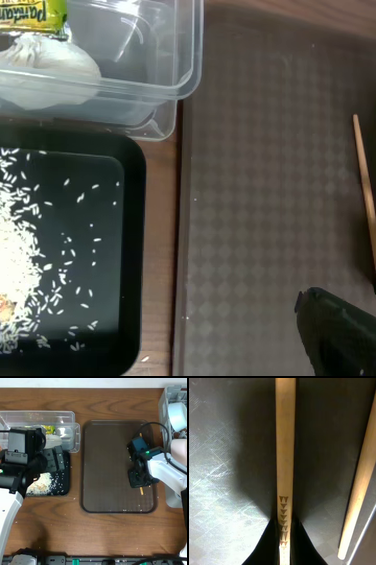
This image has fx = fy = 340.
The gripper is lined up with the white paper at (34,72) once it moves 7 cm left and 4 cm up.
The along-axis distance from the fingertips to the white paper at (34,72) works out to 15 cm.
